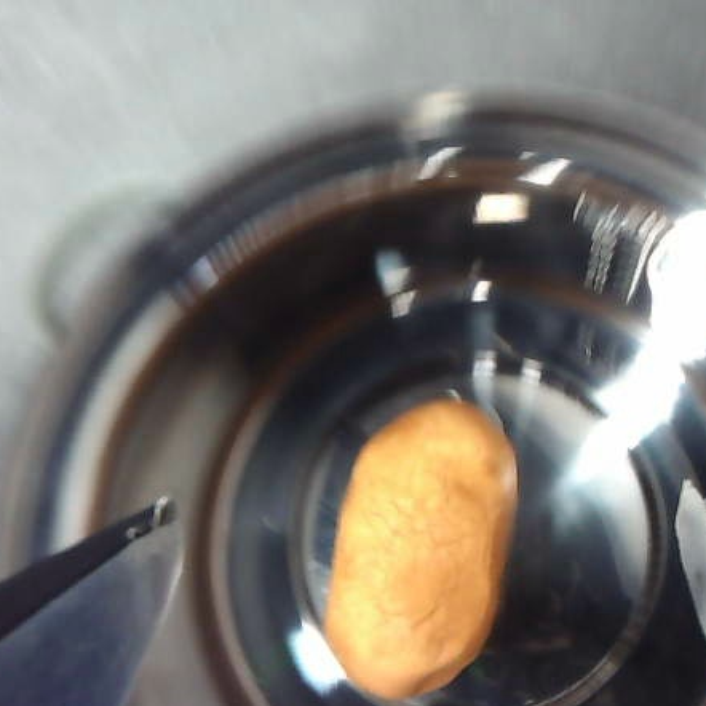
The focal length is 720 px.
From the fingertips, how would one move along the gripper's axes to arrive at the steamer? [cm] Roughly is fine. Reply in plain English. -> Estimate: 6 cm to the right, 9 cm down and 11 cm forward.
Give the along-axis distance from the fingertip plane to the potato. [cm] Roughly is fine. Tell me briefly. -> Approx. 5 cm.
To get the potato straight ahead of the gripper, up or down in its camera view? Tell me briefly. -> Down, in the image.
